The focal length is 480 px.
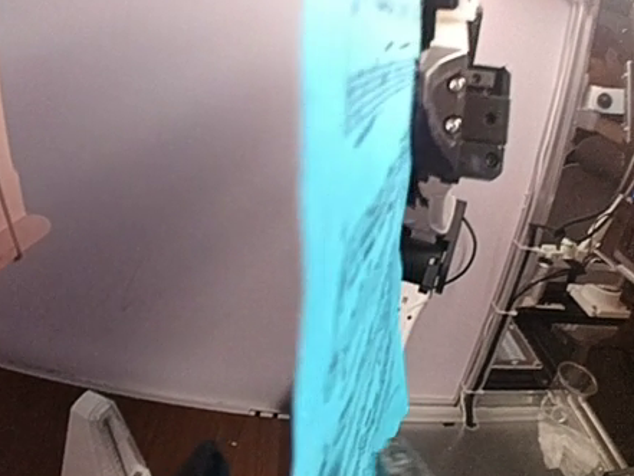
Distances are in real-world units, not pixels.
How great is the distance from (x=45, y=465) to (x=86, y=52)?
586 millimetres

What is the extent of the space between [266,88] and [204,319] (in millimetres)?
373

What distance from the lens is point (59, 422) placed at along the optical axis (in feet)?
2.12

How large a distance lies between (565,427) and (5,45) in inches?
44.58

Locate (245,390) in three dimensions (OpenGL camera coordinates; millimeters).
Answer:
(-123, -265, -807)

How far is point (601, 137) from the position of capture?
2.010ft

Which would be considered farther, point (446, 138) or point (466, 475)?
point (466, 475)

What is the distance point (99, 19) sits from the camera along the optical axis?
558 mm

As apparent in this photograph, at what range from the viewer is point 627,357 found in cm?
233.1

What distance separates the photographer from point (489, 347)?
30.44 inches

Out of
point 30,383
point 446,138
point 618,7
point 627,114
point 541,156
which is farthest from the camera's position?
point 30,383

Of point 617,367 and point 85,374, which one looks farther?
point 617,367

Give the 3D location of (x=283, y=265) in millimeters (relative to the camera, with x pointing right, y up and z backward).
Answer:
(-49, -40, -713)

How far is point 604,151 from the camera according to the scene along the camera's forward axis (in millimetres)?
623

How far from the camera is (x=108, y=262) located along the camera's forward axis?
27.76 inches

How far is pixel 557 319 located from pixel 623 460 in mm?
529

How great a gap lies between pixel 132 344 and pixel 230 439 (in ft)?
0.76

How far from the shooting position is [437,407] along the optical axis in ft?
2.68

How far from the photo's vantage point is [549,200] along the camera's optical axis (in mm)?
654

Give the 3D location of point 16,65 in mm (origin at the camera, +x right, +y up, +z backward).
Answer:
(-433, 245, -574)

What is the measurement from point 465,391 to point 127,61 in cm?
77.0

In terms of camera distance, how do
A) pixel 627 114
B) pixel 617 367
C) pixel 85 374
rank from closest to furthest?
pixel 627 114 → pixel 85 374 → pixel 617 367

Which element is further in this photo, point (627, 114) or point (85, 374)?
point (85, 374)
